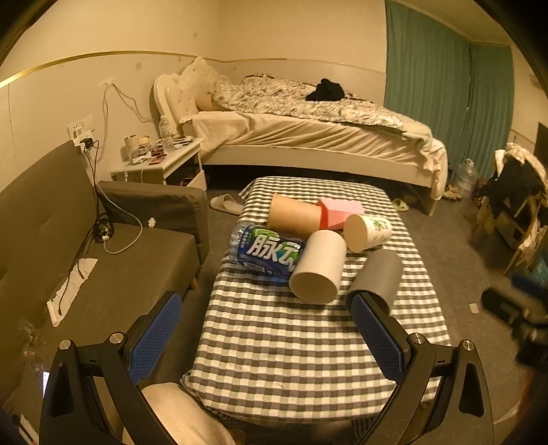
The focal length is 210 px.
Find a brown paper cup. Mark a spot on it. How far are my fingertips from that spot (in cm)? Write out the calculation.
Where the fingertips would meet: pixel (265, 289), depth ≈ 13.1 cm
Brown paper cup: pixel (295, 218), depth ≈ 35.0 cm
Forward = object depth - fingertip depth = 35.0 - 13.1 = 21.9 cm
Right of the fingertips ≈ 5.0 cm
Down from the fingertips ≈ -6.1 cm
Total distance = √(forward² + right² + down²) = √(21.9² + 5.0² + (-6.1)²) = 23.3 cm
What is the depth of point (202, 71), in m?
1.489
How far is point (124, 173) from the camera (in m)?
0.888
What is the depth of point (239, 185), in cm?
161.4
